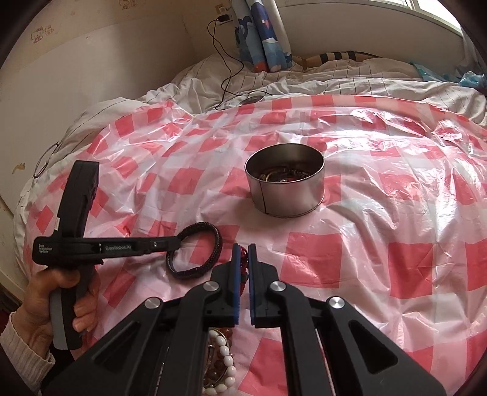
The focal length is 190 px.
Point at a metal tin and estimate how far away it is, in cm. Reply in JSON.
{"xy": [283, 198], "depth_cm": 19.9}
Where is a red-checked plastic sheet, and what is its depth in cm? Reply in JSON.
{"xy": [394, 239], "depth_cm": 14.0}
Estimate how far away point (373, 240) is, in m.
0.150
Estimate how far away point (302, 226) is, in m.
0.192
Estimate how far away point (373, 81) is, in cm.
40.7
